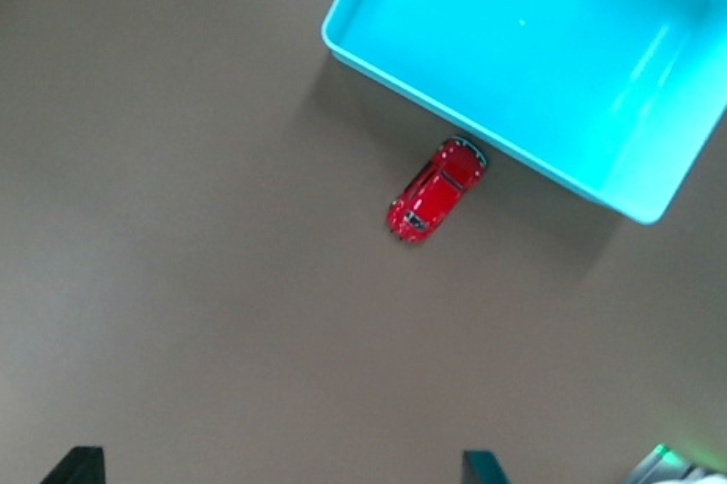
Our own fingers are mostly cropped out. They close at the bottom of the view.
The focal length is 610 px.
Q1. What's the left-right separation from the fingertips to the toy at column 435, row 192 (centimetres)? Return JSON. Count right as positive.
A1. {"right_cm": 10.7}

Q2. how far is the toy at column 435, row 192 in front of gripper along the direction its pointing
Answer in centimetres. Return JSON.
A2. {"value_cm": 38.4}

